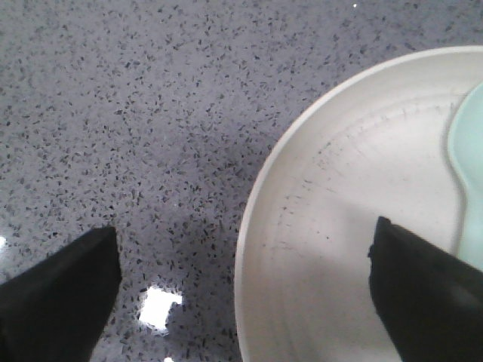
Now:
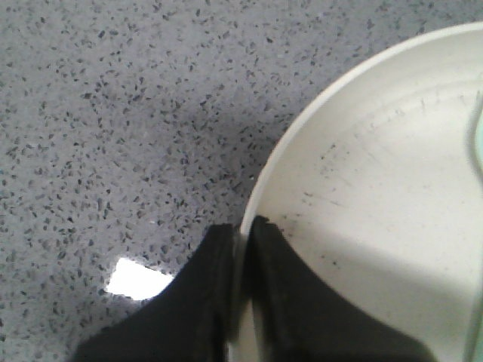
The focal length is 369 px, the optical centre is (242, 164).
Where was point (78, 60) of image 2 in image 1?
[110, 86]
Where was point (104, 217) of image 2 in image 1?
[137, 203]
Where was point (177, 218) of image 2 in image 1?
[194, 200]
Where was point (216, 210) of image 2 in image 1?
[224, 191]
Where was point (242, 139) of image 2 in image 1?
[241, 135]
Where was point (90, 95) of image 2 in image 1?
[121, 111]
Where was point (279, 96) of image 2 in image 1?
[268, 100]
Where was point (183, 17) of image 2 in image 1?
[188, 47]
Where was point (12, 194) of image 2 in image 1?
[66, 191]
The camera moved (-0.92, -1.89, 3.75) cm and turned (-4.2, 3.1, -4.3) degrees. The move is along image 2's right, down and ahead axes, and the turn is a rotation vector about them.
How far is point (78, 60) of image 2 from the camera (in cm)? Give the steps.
In image 1: (110, 86)
Lens distortion: small
Corrected for the turn = (110, 86) rotated by (4.2, -3.1, 4.3) degrees = (92, 44)
Disparity in y = 44 - 60 = -16 px
Pixels from centre = 44 - 164 = -120 px
Depth = (focal length × move down - pixels from centre × move ahead) / disparity = (369 × (-1.89) - (-120) × 3.75) / (-16) = (-697.41 - (-450)) / (-16) = -247.41 / (-16) = 15.5 cm
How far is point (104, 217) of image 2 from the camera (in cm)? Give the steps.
In image 1: (137, 203)
Lens distortion: small
Corrected for the turn = (137, 203) rotated by (4.2, -3.1, 4.3) degrees = (114, 167)
Disparity in y = 167 - 217 = -50 px
Pixels from centre = 167 - 164 = 3 px
Depth = (focal length × move down - pixels from centre × move ahead) / disparity = (369 × (-1.89) - 3 × 3.75) / (-50) = (-697.41 - 11.25) / (-50) = -708.66 / (-50) = 14.2 cm
